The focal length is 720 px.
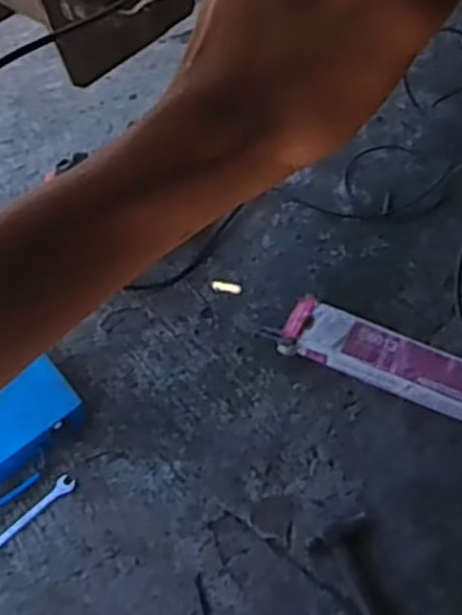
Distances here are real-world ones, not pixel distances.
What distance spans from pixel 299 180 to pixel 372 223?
0.15m

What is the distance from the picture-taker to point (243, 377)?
107.2 centimetres

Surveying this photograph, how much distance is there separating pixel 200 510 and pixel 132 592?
0.13 metres

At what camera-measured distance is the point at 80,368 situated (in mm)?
1104

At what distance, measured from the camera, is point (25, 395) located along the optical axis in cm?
102.8

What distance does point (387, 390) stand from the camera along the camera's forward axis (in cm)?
102.0

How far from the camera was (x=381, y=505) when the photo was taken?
3.087 ft

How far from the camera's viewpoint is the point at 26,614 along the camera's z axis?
90.8cm

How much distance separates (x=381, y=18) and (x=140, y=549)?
2.855 ft

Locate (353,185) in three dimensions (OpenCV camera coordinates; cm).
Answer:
(22.1, -22.1, 128.4)

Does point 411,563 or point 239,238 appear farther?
point 239,238

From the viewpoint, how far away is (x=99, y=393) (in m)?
1.08

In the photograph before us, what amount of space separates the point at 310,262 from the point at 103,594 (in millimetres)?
580

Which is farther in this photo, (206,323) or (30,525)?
(206,323)

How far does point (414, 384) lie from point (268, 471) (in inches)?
9.36

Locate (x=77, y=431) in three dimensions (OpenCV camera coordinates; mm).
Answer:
(-220, 178, 1046)

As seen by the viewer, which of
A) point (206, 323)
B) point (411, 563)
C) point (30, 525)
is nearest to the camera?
point (411, 563)

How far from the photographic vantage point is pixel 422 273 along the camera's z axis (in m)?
1.15

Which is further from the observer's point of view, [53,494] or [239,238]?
[239,238]

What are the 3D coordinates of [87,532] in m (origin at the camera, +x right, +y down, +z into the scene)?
(-0.188, 0.296, 0.963)

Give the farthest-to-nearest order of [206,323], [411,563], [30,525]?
[206,323] > [30,525] > [411,563]

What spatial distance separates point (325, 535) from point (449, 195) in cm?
62.3

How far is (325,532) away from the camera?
0.91m
